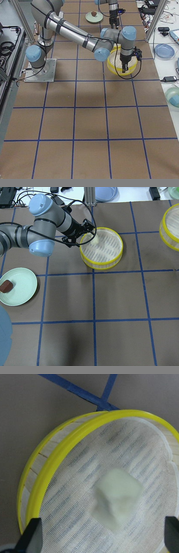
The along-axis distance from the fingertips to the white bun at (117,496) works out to 3.4 in.
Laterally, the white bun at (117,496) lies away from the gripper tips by 1.0 in to the right.
